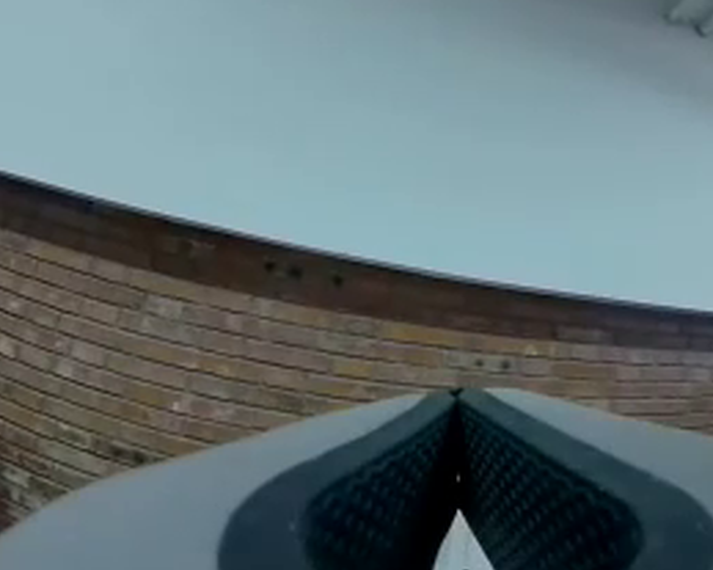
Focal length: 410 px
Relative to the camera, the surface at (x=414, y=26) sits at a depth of 1.179 m.
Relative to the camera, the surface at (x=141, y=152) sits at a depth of 1.074 m.
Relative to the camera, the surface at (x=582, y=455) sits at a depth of 0.076 m.
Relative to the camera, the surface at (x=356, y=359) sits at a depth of 1.202 m.
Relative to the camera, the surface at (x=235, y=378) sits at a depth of 1.171 m.
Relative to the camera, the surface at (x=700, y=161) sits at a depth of 1.241 m.
